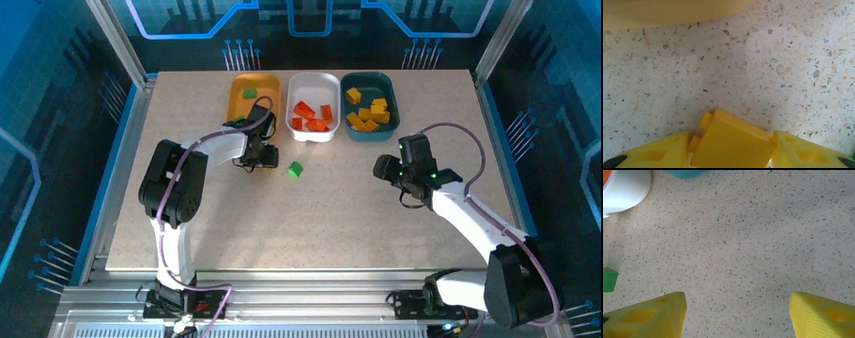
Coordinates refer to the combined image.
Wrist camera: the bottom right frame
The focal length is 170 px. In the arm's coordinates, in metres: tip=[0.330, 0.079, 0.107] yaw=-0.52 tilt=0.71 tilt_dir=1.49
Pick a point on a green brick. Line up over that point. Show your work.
Green brick: at (607, 280)
Where the gripper would land: (767, 284)
Offset right in the picture ≈ -0.246 m
Offset up in the picture ≈ 0.002 m
Picture right, in the arm's axes = (cos(yaw), sin(yaw)) = (cos(-0.52), sin(-0.52)) = (0.868, -0.497)
Picture up, in the arm's axes = (-sin(yaw), cos(yaw)) = (0.497, 0.868)
Move = offset right × picture right + offset up × picture up = -0.246 × (0.868, -0.497) + 0.002 × (0.497, 0.868) = (-0.213, 0.124) m
Goal = tip + move = (0.330, 0.079) + (-0.213, 0.124) = (0.117, 0.203) m
Distance to move = √((-0.213)² + 0.124²) = 0.246 m
Lined up already (within 0.02 m)? 0.246 ≥ 0.02, so no
